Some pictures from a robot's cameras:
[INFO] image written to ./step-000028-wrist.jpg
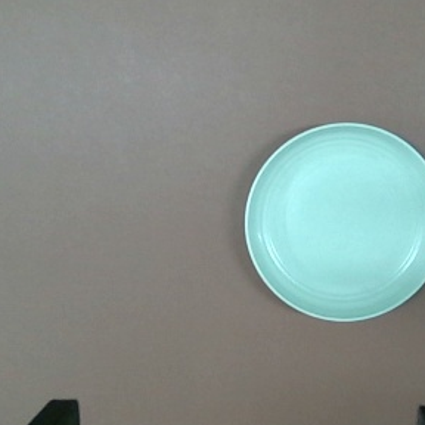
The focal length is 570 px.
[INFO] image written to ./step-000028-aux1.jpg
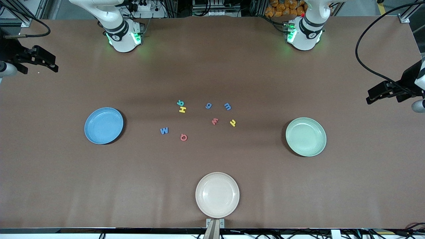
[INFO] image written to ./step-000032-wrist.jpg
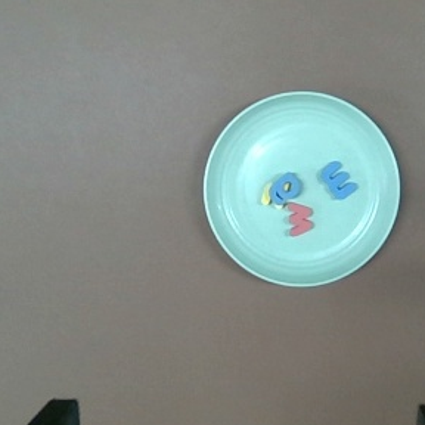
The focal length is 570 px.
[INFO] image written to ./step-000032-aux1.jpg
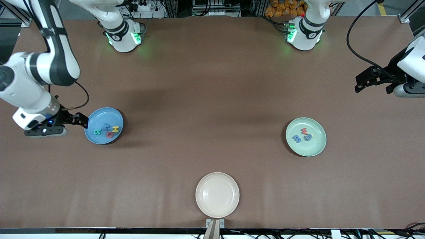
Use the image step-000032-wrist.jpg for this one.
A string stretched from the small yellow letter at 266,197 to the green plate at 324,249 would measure 3.3 inches.
